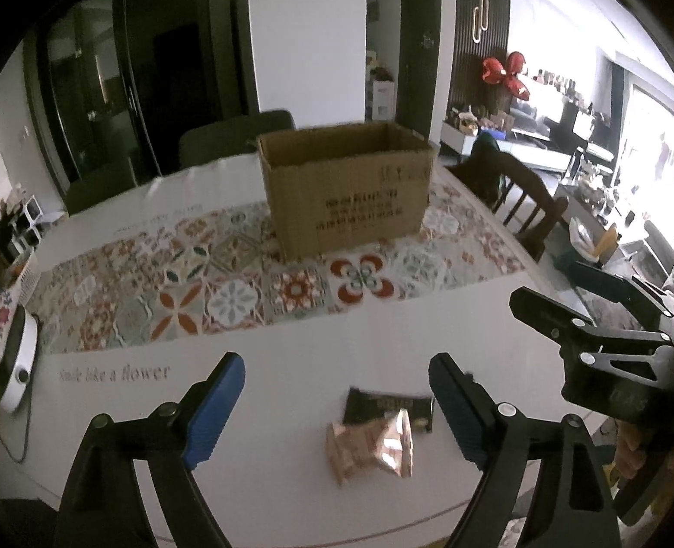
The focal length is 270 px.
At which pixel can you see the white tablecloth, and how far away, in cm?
[297,371], 27.3 cm

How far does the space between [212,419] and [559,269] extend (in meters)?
1.977

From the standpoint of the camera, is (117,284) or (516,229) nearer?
(117,284)

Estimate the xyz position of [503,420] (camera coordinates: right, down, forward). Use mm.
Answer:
(51, 44, 60)

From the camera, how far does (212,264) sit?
1.269 ft

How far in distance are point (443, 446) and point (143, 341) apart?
39.6 centimetres

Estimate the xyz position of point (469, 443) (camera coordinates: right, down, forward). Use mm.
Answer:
(43, 54, 66)

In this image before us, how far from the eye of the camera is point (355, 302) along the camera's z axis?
0.334m

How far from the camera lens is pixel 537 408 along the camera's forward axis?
0.221 m

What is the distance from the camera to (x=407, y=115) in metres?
2.835

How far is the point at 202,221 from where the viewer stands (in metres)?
0.467

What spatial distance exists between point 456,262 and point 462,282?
0.132 feet

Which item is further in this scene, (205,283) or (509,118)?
(509,118)

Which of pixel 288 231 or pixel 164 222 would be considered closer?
pixel 288 231

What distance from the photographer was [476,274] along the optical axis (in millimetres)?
365

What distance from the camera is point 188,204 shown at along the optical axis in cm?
51.7

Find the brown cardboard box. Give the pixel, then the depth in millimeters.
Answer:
(349,203), 337 millimeters

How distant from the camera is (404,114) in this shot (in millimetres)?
2890

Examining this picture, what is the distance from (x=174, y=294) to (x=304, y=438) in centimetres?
28.1
